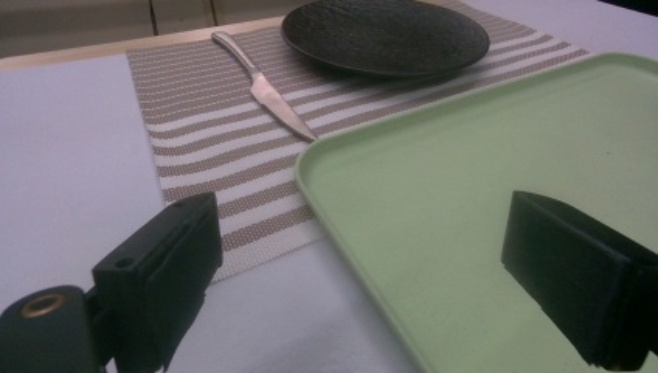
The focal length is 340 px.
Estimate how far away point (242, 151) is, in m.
0.226
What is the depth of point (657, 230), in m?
0.187
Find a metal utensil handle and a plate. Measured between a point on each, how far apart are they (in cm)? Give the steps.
Metal utensil handle: at (222, 38), depth ≈ 36.1 cm
Plate: at (387, 38), depth ≈ 35.7 cm
Difference in the image plane ≈ 17.7 cm
Depth difference = 36.1 - 35.7 = 0.4 cm
Distance = sqrt(difference in the image plane^2 + depth difference^2) = sqrt(17.7^2 + 0.4^2) = 17.7 cm
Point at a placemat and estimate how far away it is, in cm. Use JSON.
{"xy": [225, 149], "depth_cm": 22.7}
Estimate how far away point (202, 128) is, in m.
0.245
